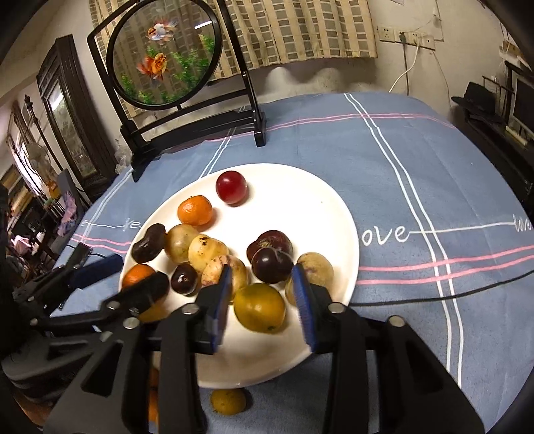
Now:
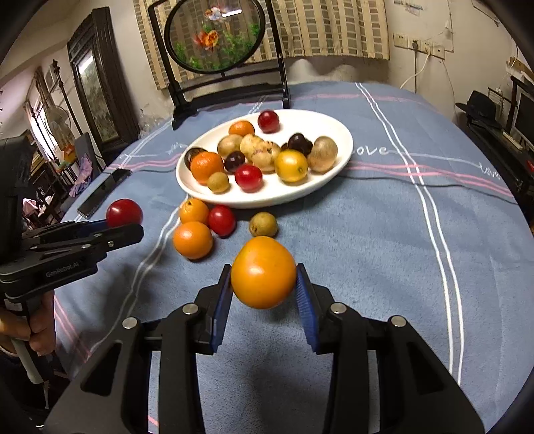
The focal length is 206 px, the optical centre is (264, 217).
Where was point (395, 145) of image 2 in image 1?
[416, 216]
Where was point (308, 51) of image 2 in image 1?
[284, 57]
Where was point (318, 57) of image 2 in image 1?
[296, 63]
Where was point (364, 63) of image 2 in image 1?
[348, 63]
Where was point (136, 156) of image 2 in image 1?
[96, 225]
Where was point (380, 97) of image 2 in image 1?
[381, 115]
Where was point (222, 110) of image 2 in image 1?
[184, 152]
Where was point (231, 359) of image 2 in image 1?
out of view
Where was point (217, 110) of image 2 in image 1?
[179, 151]
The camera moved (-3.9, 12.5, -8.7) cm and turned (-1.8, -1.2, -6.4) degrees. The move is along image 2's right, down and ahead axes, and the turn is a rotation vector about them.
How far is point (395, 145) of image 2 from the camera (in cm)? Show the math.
Match in image 1: (416, 216)
Lens distortion: too large to triangulate
Depth by eye ≈ 25.9 cm
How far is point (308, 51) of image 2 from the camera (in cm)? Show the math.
Match in image 1: (284, 57)
Lens distortion: too large to triangulate
Depth by eye ≈ 76.7 cm
